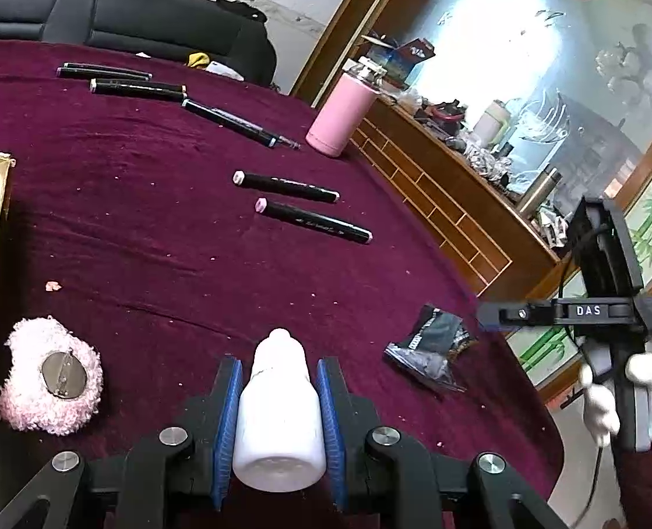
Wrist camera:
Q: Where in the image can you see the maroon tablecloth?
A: 158,245
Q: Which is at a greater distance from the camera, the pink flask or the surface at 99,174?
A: The pink flask.
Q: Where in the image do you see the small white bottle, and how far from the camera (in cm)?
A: 279,425, 8 cm
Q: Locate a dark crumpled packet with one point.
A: 432,350
